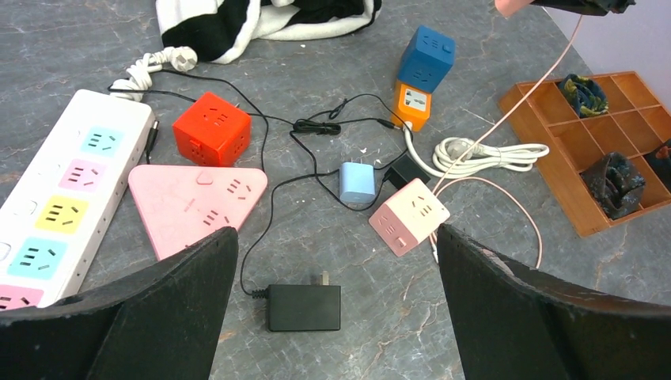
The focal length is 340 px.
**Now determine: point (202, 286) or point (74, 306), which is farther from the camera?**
point (202, 286)

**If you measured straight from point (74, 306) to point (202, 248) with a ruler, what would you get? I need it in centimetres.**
4.6 centimeters

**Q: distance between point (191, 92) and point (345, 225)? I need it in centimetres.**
26.3 centimeters

